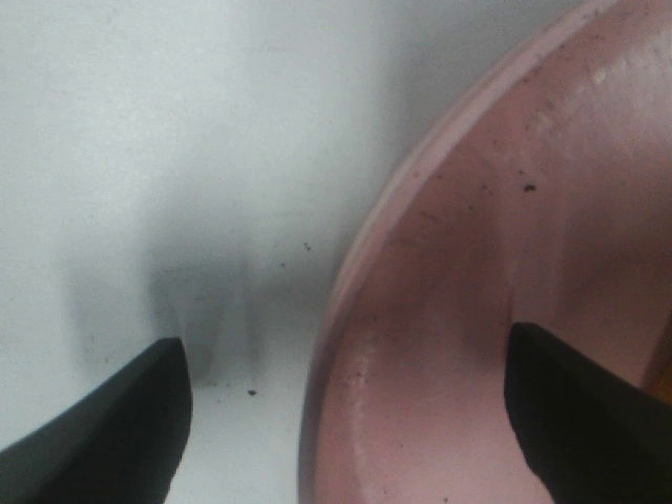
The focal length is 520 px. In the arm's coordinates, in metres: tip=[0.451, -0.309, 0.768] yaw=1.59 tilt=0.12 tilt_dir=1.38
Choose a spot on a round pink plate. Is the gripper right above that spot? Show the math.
Round pink plate: at (503, 263)
Going straight down, the gripper lands at: (336, 367)
Error right in the image ≈ 0.038 m
Error up in the image ≈ 0.024 m
Image right, in the arm's axes = (cos(yaw), sin(yaw)) = (cos(1.59), sin(1.59)) = (-0.019, 1.000)
Image up, in the arm's axes = (-sin(yaw), cos(yaw)) = (-1.000, -0.019)
Move = error right × image right + error up × image up = 0.038 × (-0.019, 1.000) + 0.024 × (-1.000, -0.019) = (-0.025, 0.038) m
Target = tip + move = (0.451, -0.309) + (-0.025, 0.038) = (0.426, -0.271) m
Distance to move = √((-0.025)² + 0.038²) = 0.045 m
Lined up (within 0.02 m)? 0.045 ≥ 0.02, so no
